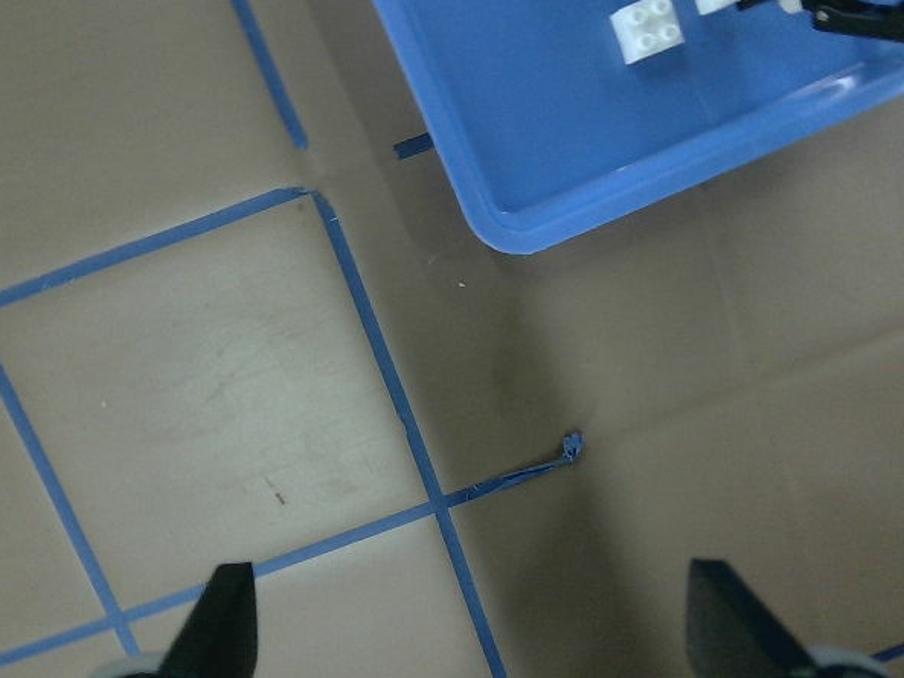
| claw alignment to the blue tray at x=560, y=137 (inches; positive means right and up) | [+3.1, +5.5] |
| the blue tray at x=560, y=137 approach depth from the gripper tips (inches) | 12.8 |
